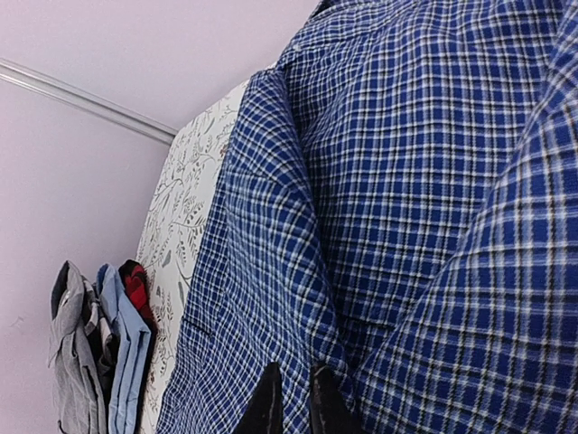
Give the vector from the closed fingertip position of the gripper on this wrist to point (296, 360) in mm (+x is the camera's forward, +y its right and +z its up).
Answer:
(6, 1, 2)

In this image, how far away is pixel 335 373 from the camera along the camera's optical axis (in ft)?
0.294

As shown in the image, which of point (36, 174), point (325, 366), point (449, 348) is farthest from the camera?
point (36, 174)

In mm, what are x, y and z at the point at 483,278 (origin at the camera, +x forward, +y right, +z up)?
(61, 45, -14)

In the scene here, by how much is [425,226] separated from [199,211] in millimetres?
232

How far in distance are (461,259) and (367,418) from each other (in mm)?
56

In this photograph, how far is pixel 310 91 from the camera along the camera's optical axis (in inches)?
6.42

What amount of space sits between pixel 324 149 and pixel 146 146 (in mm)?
543

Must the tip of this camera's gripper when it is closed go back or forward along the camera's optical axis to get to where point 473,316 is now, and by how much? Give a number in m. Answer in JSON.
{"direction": "back", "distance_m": 0.032}

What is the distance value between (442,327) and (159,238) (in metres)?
0.384

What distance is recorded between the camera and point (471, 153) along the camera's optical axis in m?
0.089

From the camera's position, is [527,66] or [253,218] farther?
[253,218]

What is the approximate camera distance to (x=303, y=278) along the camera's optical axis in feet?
0.337

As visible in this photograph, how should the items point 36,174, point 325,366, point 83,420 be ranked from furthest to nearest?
1. point 36,174
2. point 83,420
3. point 325,366

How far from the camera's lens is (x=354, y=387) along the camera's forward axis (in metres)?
0.088

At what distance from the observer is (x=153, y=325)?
0.982ft

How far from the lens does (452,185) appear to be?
0.304 feet

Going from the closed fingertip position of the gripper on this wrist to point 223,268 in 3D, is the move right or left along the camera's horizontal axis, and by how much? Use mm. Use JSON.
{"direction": "left", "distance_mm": 39}

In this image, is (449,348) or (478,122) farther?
(478,122)

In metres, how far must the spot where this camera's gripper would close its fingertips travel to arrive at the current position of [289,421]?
0.022

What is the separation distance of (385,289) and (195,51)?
0.311m

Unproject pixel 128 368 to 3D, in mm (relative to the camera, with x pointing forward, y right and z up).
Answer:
(264, -169, -160)

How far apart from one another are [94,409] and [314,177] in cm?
33.7

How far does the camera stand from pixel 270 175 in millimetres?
124

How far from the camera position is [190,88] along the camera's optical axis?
38.0 cm

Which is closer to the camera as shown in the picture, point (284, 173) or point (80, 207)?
point (284, 173)

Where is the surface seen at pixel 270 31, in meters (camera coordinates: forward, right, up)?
(0.236, -0.018, 0.161)
